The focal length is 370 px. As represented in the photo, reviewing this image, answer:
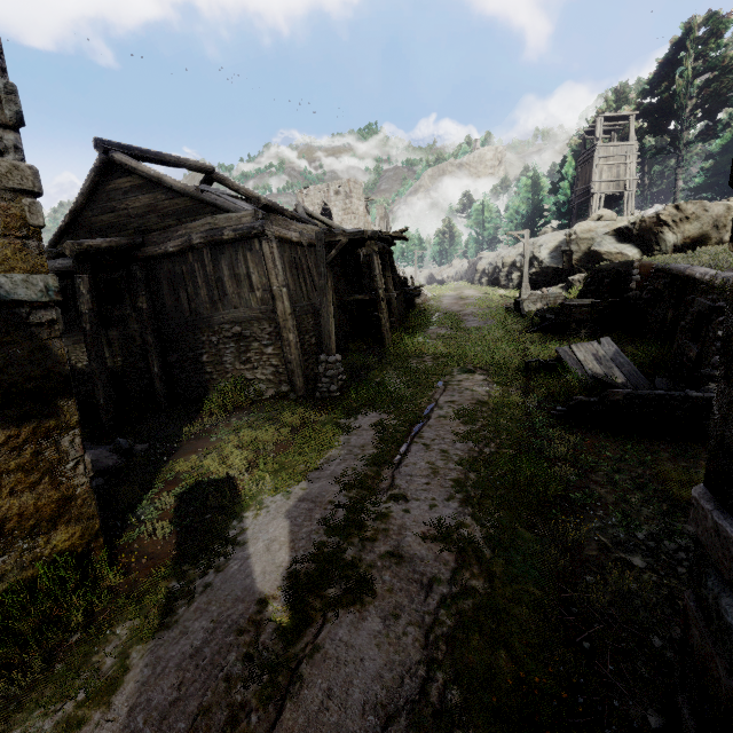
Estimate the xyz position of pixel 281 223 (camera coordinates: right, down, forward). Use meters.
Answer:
(-2.81, -4.70, 12.07)

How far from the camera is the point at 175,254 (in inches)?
465

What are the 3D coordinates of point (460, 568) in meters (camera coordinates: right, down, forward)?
(1.20, 2.57, 4.66)

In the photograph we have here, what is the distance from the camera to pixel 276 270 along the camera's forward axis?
11039 mm

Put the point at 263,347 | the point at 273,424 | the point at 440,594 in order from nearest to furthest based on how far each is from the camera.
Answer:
the point at 440,594 → the point at 273,424 → the point at 263,347

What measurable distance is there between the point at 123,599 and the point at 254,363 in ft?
25.1

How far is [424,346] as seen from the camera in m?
14.4

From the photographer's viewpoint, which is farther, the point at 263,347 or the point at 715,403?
the point at 263,347

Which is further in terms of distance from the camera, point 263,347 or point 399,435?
point 263,347

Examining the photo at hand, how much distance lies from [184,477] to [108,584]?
259cm

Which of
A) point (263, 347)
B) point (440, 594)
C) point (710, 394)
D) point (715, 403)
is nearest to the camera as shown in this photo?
point (715, 403)

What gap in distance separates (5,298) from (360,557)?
544 cm

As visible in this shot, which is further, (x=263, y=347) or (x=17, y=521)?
(x=263, y=347)

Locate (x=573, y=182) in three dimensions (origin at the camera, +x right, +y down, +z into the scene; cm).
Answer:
(2286, -2033, 4053)

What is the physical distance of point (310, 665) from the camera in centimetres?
371

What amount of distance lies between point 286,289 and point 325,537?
7823 mm

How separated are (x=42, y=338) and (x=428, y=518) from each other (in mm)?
5819

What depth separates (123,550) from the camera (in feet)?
18.8

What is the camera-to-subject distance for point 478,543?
16.3 ft

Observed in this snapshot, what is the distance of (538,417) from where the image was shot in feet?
28.3

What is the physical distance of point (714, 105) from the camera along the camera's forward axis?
29828 mm

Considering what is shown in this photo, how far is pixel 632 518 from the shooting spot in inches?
210

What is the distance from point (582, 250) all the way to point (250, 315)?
2465cm
